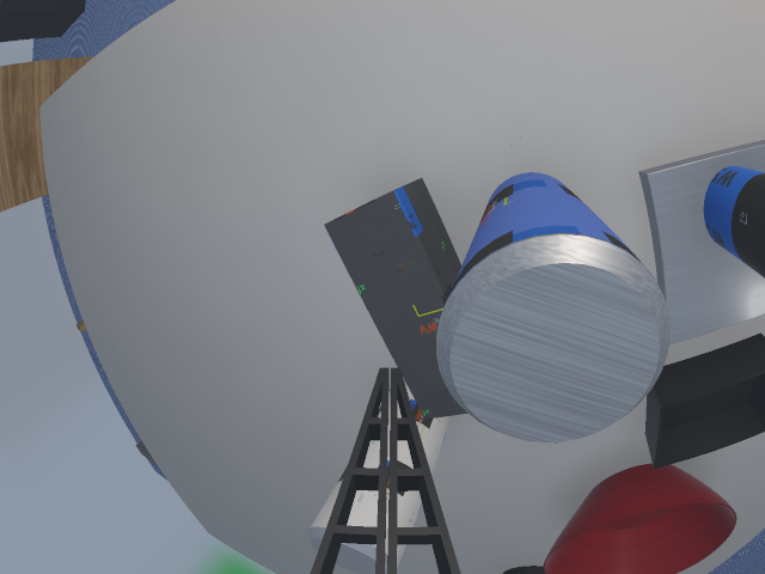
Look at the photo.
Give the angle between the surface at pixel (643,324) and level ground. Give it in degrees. 0
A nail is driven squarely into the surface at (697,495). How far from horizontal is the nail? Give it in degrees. 21
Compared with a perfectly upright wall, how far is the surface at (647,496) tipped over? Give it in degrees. 25
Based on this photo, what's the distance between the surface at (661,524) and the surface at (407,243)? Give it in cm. 37.3
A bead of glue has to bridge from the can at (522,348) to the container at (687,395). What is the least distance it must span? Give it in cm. 10.6
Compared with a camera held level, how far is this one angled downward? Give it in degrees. 58
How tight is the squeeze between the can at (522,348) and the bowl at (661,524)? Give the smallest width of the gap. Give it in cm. 16.8
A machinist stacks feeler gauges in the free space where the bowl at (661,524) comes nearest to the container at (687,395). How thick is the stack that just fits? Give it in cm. 1.7
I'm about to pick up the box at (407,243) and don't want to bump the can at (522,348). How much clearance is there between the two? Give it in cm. 2.2
